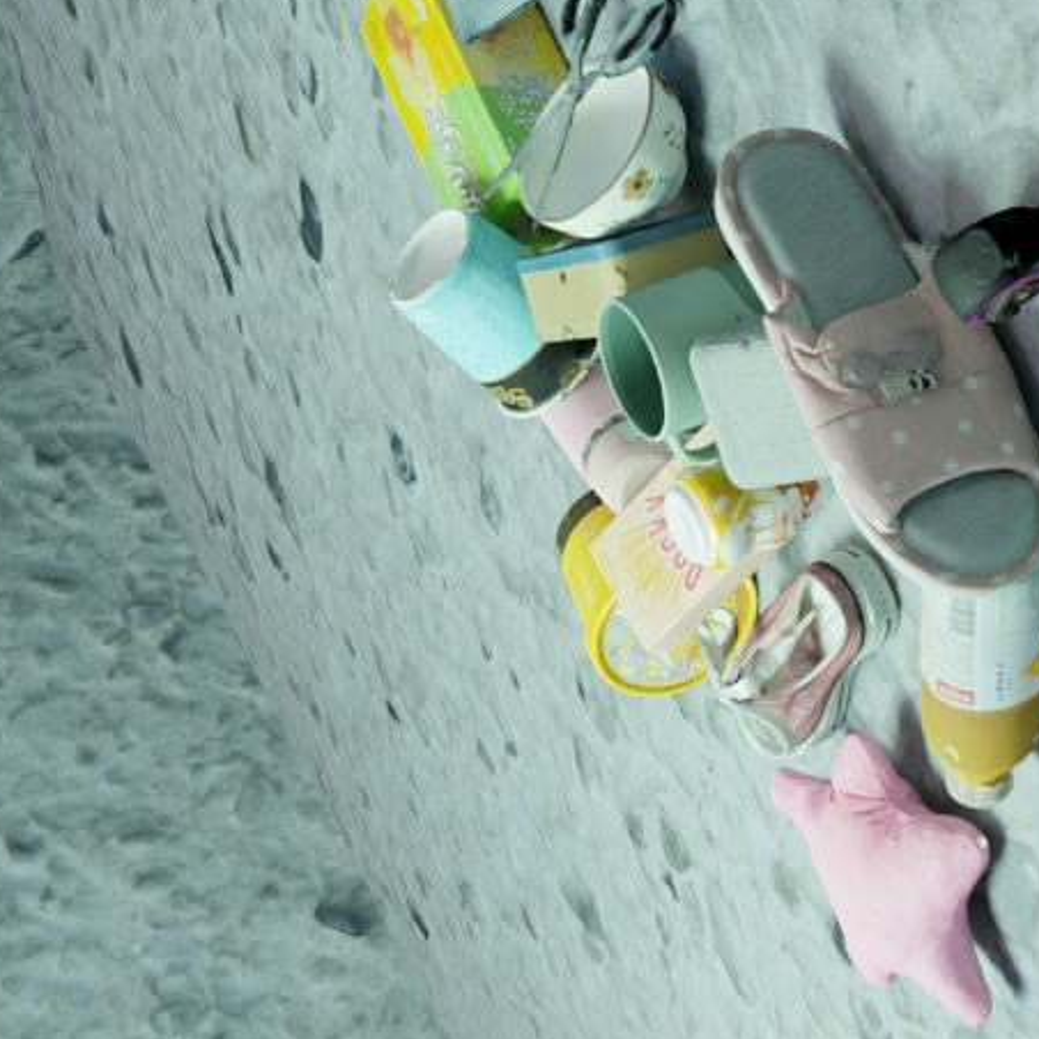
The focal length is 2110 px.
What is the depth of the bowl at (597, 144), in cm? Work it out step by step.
Opposite edges: (596, 74), (596, 239)
Actual size across the view ≈ 9.9 cm
Size in pixels = 239 - 74 = 165 px
Depth = focal length · actual size / size in pixels = 2110 · 9.9 / 165 = 126.6 cm
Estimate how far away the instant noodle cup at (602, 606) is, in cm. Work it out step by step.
Opposite edges: (557, 528), (747, 632)
Actual size across the view ≈ 14.7 cm
Size in pixels = √((747 - 557)² + (632 - 528)²) = 217 px
Depth = focal length · actual size / size in pixels = 2110 · 14.7 / 217 = 142.9 cm
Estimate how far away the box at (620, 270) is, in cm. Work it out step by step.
Opposite edges: (529, 307), (727, 245)
Actual size across the view ≈ 12.8 cm
Size in pixels = √((727 - 529)² + (307 - 245)²) = 207 px
Depth = focal length · actual size / size in pixels = 2110 · 12.8 / 207 = 130.5 cm
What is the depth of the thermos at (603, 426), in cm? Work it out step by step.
Opposite edges: (566, 388), (646, 490)
Actual size across the view ≈ 8.7 cm
Size in pixels = √((646 - 566)² + (490 - 388)²) = 130 px
Depth = focal length · actual size / size in pixels = 2110 · 8.7 / 130 = 141.2 cm
